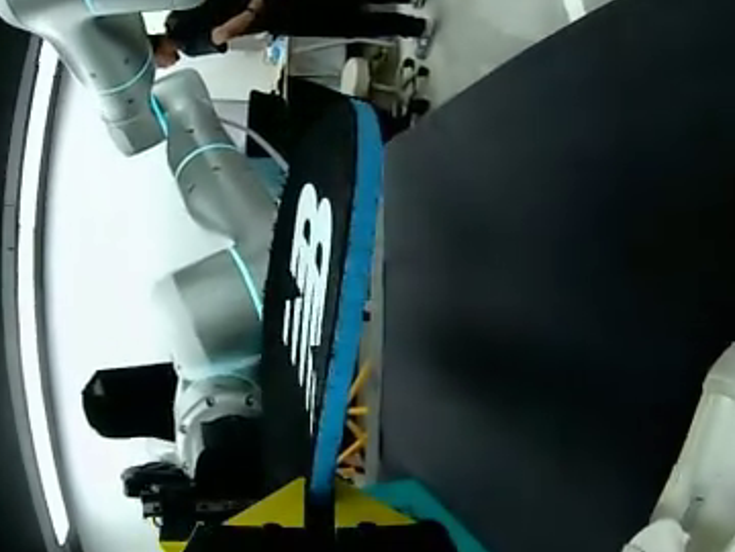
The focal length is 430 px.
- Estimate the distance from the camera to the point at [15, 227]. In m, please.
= 2.20
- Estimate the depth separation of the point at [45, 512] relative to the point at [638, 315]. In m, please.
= 1.84
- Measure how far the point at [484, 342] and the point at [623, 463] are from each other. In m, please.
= 0.28
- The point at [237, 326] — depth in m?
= 0.38
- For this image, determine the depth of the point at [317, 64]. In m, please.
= 3.09
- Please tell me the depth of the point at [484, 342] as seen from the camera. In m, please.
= 0.59
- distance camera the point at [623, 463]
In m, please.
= 0.34
